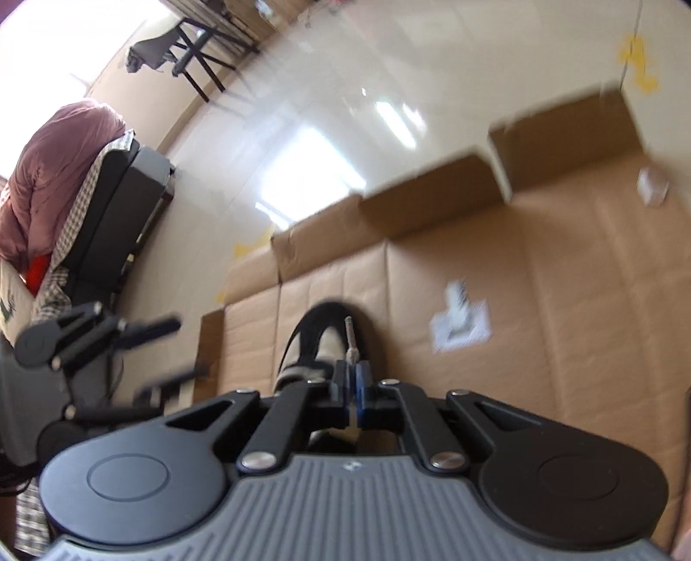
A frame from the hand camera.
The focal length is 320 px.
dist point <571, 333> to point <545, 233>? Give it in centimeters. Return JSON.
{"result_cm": 8.3}

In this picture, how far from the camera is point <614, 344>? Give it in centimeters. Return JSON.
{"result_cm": 16.1}

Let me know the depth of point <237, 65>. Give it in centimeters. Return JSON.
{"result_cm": 213.7}

